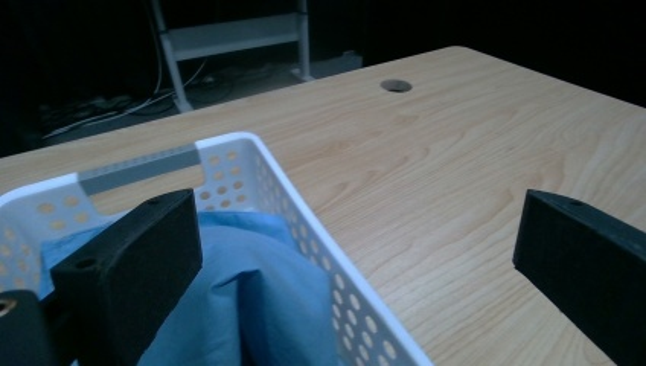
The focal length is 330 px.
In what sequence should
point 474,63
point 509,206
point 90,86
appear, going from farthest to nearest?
point 90,86, point 474,63, point 509,206

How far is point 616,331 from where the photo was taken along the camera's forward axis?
0.212ft

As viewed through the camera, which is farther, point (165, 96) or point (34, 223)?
point (165, 96)

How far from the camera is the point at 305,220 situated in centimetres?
19.7

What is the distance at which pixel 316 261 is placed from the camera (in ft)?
0.660

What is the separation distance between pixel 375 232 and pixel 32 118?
168.7 centimetres

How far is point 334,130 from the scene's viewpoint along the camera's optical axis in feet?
1.354

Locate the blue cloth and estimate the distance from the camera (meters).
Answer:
(252,298), 0.131 meters

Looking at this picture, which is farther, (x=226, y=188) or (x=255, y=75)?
(x=255, y=75)

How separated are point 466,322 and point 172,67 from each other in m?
1.705

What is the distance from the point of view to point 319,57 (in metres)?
2.160

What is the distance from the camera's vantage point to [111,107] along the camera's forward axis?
5.515 feet

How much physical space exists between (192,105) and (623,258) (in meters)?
1.883

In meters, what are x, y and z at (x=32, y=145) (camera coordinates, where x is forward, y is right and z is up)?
(1.185, -1.050, 0.137)

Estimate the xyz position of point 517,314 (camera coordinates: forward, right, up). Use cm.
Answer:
(22.8, 13.5, -9.1)

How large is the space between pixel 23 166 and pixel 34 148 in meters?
1.115

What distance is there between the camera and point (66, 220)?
223 millimetres

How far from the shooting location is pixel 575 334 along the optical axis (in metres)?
0.218
